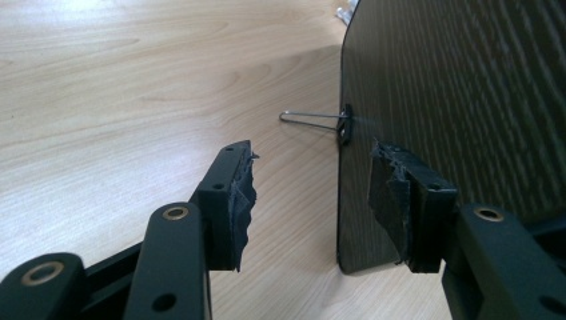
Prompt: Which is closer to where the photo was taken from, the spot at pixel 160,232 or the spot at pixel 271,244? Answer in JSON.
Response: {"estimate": "spot at pixel 160,232"}

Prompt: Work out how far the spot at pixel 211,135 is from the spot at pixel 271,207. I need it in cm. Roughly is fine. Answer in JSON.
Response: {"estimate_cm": 8}

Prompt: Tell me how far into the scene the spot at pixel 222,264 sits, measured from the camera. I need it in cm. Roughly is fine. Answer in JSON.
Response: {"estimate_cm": 8}

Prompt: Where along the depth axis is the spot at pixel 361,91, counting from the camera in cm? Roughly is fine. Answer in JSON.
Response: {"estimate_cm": 28}

